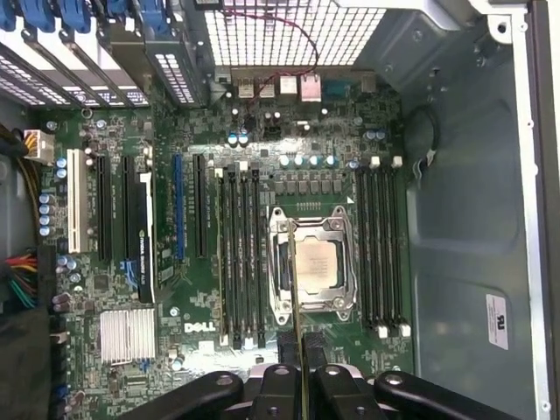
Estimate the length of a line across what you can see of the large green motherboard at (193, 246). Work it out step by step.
Real size ≈ 30.5 cm
Endpoints: (58, 266), (405, 215)
Size in the image = √((405 − 58)² + (266 − 215)²) = 351 px
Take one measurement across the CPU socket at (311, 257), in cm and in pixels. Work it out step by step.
Real size ≈ 8.3 cm
Endpoints: (309, 217), (314, 311)
Size in the image = √((314 − 309)² + (311 − 217)²) = 94 px
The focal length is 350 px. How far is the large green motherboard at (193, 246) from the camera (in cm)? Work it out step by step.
Distance = focal length × real size / size in the image = 350 × 30.5 / 351 = 30.4 cm
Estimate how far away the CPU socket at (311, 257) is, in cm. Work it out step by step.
Distance = focal length × real size / size in the image = 350 × 8.3 / 94 = 30.9 cm
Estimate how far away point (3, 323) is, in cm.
22.1
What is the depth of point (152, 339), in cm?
28.9
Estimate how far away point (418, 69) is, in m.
0.236
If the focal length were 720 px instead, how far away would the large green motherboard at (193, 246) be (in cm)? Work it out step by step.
Distance = focal length × real size / size in the image = 720 × 30.5 / 351 = 62.6 cm
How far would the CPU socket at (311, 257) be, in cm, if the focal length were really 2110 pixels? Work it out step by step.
Distance = focal length × real size / size in the image = 2110 × 8.3 / 94 = 186.3 cm
